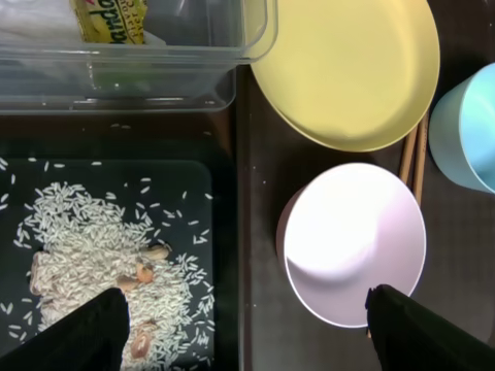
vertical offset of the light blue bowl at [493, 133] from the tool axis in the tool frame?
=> Shift 1.1 inches down.
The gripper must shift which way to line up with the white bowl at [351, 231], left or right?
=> My answer: right.
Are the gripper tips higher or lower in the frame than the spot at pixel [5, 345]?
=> In the frame, the gripper tips appear higher than the spot at pixel [5, 345].
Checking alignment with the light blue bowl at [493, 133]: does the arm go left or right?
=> Right, no doubt.
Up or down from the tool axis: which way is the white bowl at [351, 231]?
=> You'd move down.
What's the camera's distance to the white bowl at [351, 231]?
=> I'd say 11.4 inches.
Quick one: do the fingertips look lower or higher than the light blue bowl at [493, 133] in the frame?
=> In the frame, the fingertips appear lower than the light blue bowl at [493, 133].
